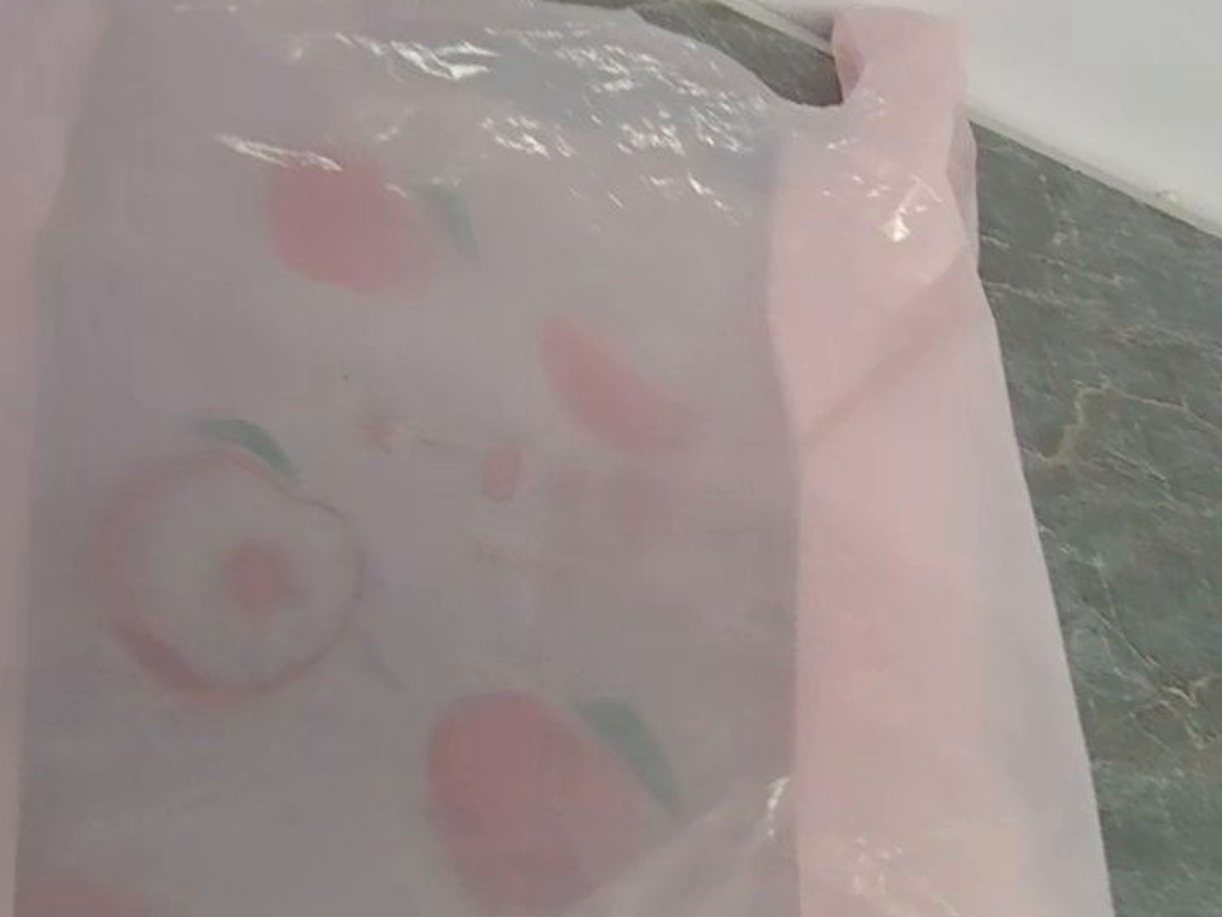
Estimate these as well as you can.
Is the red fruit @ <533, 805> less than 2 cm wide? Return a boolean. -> false
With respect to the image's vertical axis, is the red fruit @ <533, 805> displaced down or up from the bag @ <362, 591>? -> down
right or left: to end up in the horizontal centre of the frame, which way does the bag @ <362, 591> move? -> right
